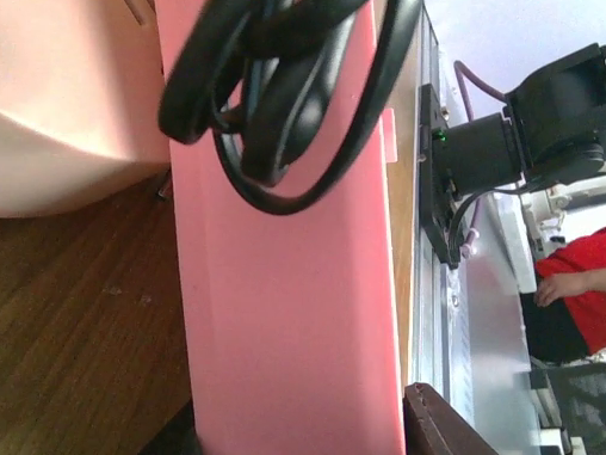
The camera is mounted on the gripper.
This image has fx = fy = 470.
From the viewpoint of this shot, is the pink strip seen at 294,312 under 200 millimeters away? (Y/N) Answer: Y
What's the straight distance from the point at 143,419 over to the pink strip seen at 294,312? Answer: 51 millimeters
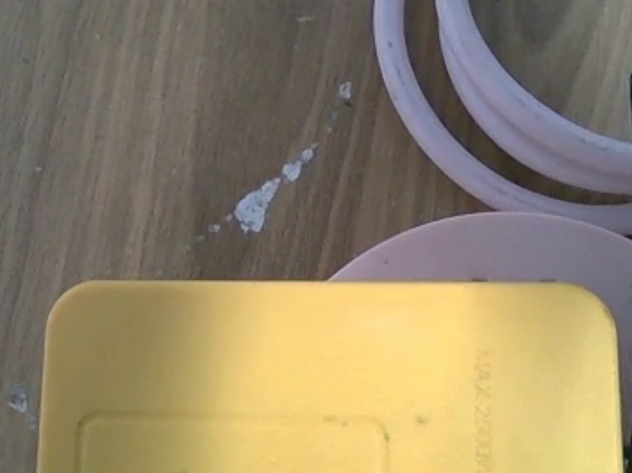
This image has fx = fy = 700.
From the viewpoint of this shot, is the point at 616,441 under 30 millimeters away? (Y/N) Answer: N
What's the straight distance from the point at 579,409 over to the point at 616,441? Answer: 5 millimeters
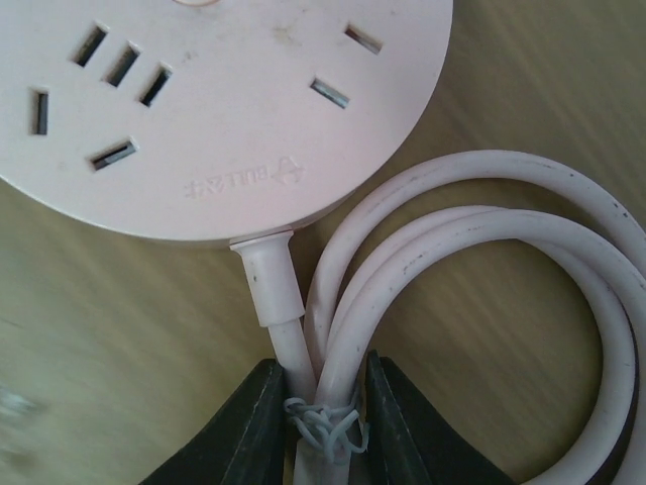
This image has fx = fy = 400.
From the viewpoint of this shot, is the round pink socket seen at 223,112 under 120 millimeters away? (Y/N) Answer: Y
What's the straight distance from the round pink socket seen at 223,112 over to the point at 103,23? Answer: 25 millimeters
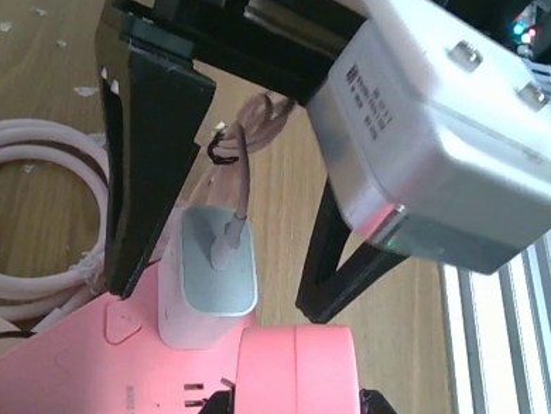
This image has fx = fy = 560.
From the viewpoint of this shot, is the white plug seen at 211,280 under 300 millimeters away? (Y/N) Answer: Y
What's the straight distance from the point at 386,116 over to the white plug seen at 211,280? Answer: 110 millimeters
